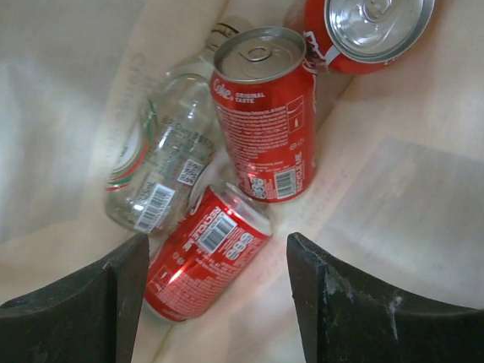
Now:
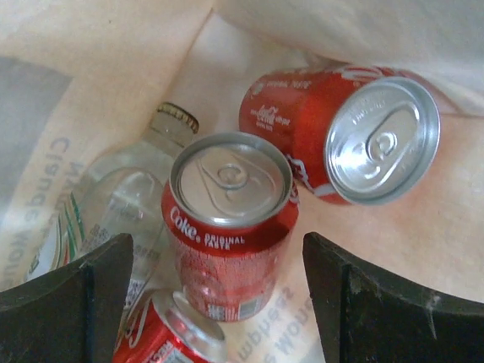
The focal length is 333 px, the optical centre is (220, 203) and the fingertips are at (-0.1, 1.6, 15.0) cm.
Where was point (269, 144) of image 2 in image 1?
[288, 29]
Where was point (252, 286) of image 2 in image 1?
[280, 151]
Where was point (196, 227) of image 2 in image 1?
[230, 89]
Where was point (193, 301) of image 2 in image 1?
[241, 181]
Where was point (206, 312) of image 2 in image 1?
[251, 191]
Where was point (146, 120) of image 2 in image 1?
[203, 40]
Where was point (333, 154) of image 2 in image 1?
[333, 19]
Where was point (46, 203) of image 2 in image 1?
[130, 107]
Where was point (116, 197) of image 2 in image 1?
[181, 105]
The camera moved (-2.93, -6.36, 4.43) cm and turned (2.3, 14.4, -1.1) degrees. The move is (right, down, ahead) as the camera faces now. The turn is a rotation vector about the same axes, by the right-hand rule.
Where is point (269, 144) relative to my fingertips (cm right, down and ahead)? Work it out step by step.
Same point in image 1: (288, 29)
Lens distortion: small
Corrected for the turn = (288, 29) rotated by (-2.3, -14.4, 1.1) degrees = (206, 49)
Disparity in y = 49 − 144 = -95 px
Pixels from centre = 49 − 203 = -154 px
Depth = (focal length × move down − pixels from centre × move ahead) / disparity = (333 × (-6.36) − (-154) × 4.43) / (-95) = (-2117.88 − (-682.22)) / (-95) = -1435.66 / (-95) = 15.1 cm
Right of the camera = (x − centre x) × depth / focal length = (269 − 220) × 15.1 / 333 = 2.2 cm
Down from the camera = (y − centre y) × depth / focal length = (144 − 203) × 15.1 / 333 = -2.7 cm
From the fingertips = (right, down, depth) − fingertips = (2.2, -2.7, 15.1) − (-0.1, 1.6, 15.0) = (2.3, -4.3, 0.1) cm
If I closed now, would that point be between the fingertips? no
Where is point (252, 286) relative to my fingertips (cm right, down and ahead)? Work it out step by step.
Same point in image 1: (280, 151)
Lens distortion: small
Corrected for the turn = (280, 151) rotated by (-2.3, -14.4, 1.1) degrees = (196, 166)
Disparity in y = 166 − 286 = -120 px
Pixels from centre = 166 − 203 = -37 px
Depth = (focal length × move down − pixels from centre × move ahead) / disparity = (333 × (-6.36) − (-37) × 4.43) / (-120) = (-2117.88 − (-163.91)) / (-120) = -1953.97 / (-120) = 16.3 cm
Right of the camera = (x − centre x) × depth / focal length = (252 − 220) × 16.3 / 333 = 1.6 cm
Down from the camera = (y − centre y) × depth / focal length = (286 − 203) × 16.3 / 333 = 4.1 cm
From the fingertips = (right, down, depth) − fingertips = (1.6, 4.1, 16.3) − (-0.1, 1.6, 15.0) = (1.7, 2.5, 1.3) cm
If I closed now, would that point be between the fingertips? no
